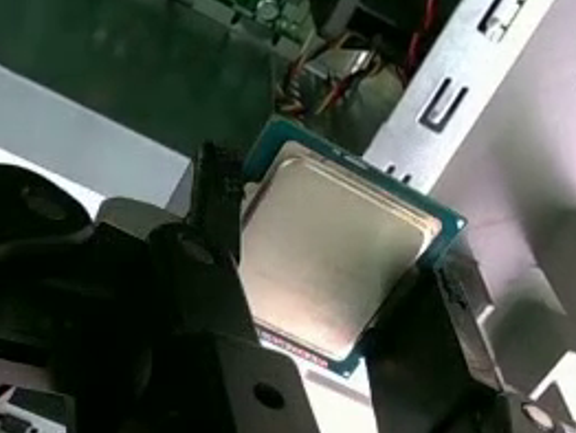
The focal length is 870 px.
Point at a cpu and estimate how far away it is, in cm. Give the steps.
Position in the image: (337, 253)
Opposite edges: (276, 334), (369, 167)
Apparent span = sqrt((369 - 276)^2 + (334 - 167)^2) = 191 px
Real span: about 3.3 cm
Depth = focal length * real span / apparent span = 870 * 3.3 / 191 = 15.0 cm
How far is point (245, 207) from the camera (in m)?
0.143
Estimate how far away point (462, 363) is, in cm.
12.6
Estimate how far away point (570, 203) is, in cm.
37.4
